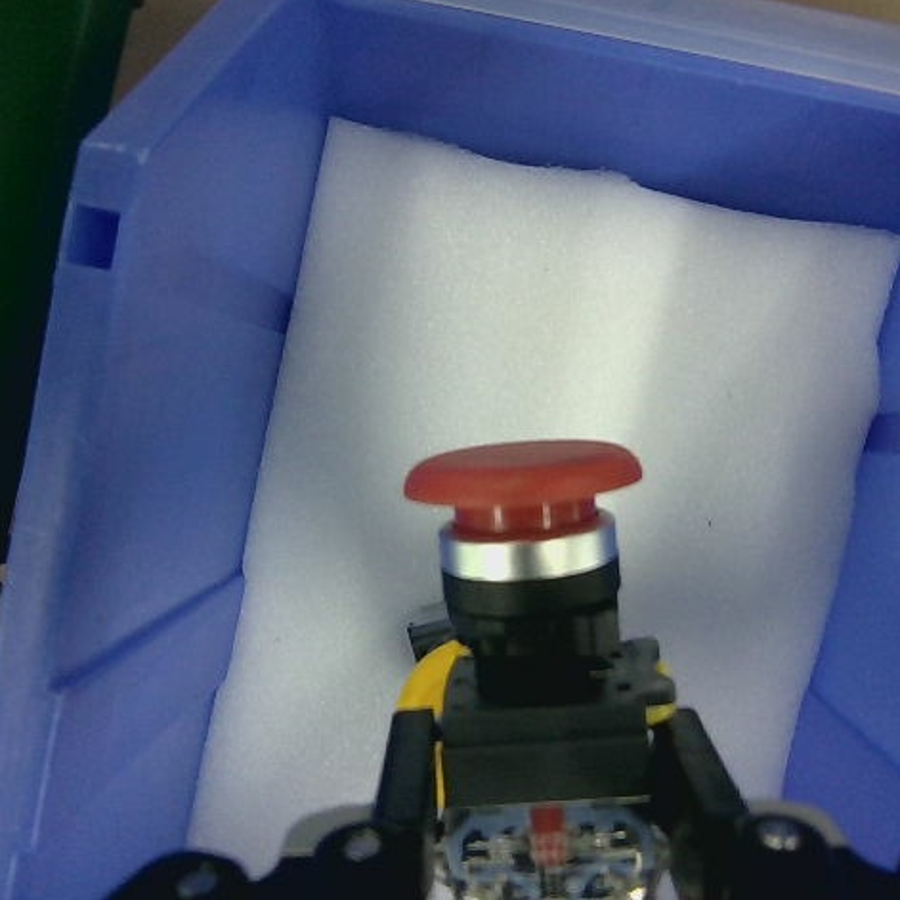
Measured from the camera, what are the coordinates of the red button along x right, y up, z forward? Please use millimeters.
(7, -6, 145)
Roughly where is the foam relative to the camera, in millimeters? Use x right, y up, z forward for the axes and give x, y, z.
(78, 5, 244)
